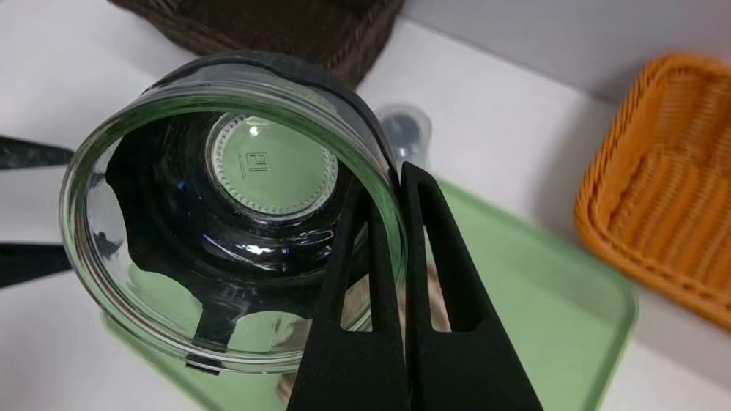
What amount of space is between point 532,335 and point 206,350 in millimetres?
321

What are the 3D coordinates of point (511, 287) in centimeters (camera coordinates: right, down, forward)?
(12.0, 6.8, 39.6)

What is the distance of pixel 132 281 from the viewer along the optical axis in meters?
0.110

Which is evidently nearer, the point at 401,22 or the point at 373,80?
the point at 373,80

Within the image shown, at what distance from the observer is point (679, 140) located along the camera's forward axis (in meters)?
0.426

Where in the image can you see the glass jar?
[226,207]

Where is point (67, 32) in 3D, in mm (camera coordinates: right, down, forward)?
(-367, -213, 566)

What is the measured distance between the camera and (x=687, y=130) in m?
0.418

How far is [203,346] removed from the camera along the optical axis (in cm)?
11.4

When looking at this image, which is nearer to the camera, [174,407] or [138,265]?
[138,265]

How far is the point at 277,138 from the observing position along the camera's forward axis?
0.381 ft

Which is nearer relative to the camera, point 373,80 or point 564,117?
point 564,117

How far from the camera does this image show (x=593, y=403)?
0.354m

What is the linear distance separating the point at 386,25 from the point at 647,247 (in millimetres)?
305

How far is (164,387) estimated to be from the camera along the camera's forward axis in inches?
14.84

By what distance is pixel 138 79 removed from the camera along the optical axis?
525mm

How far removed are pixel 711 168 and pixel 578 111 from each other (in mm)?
122

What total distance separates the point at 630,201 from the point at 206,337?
1.334ft
